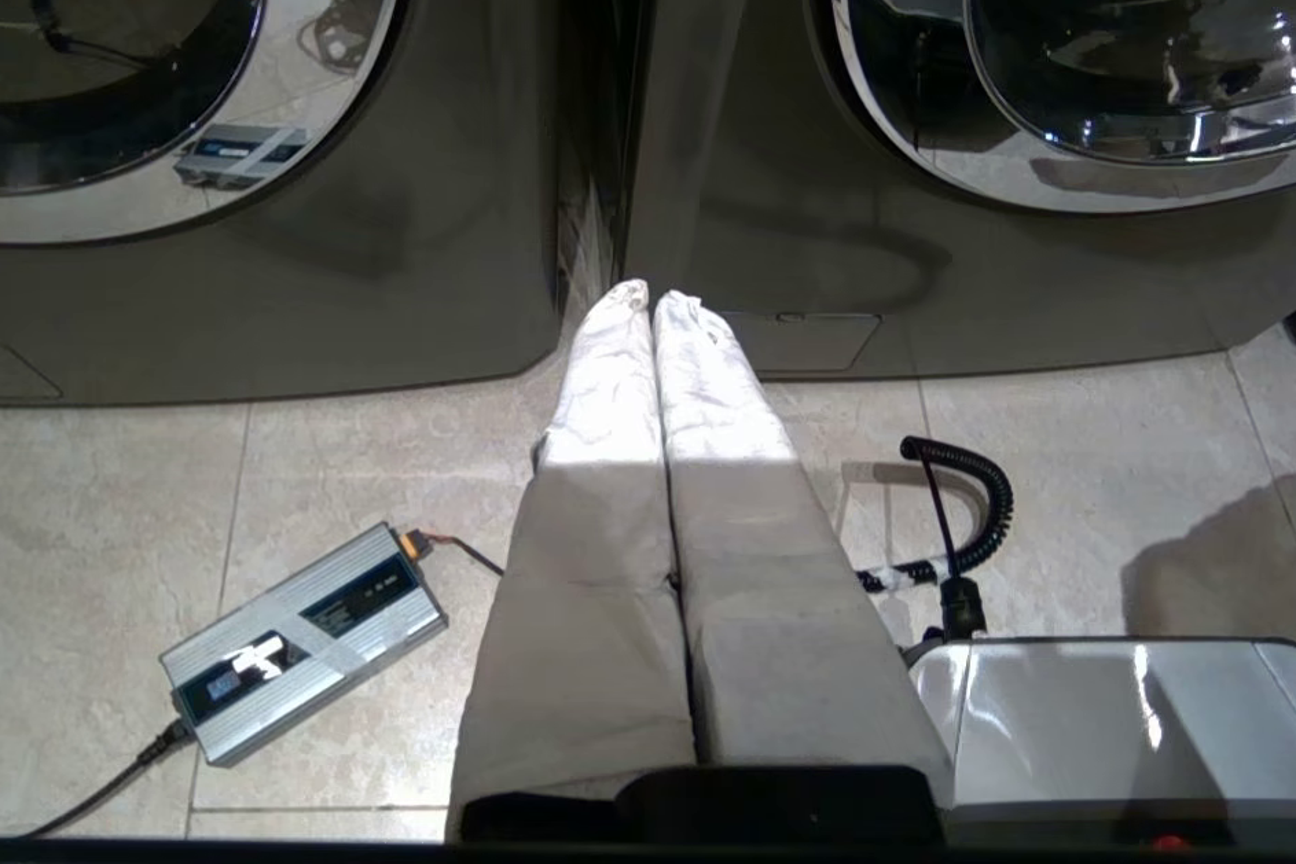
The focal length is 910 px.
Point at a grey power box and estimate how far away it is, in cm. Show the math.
Pixel: (331, 625)
Opposite edges: (184, 717), (419, 573)
Apparent size = sqrt((419 - 184)^2 + (717 - 573)^2) = 276 px
Real size: about 21.5 cm
Depth = focal length * real size / apparent size = 910 * 21.5 / 276 = 70.9 cm
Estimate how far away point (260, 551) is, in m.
0.822
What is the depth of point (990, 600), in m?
0.816
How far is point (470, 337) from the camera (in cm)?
79.8
